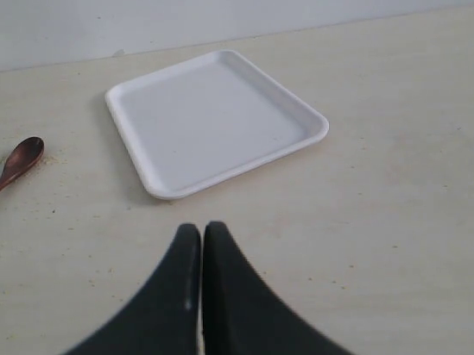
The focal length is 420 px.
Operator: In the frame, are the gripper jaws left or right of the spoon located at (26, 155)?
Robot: right
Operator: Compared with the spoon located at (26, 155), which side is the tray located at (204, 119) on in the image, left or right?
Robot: right
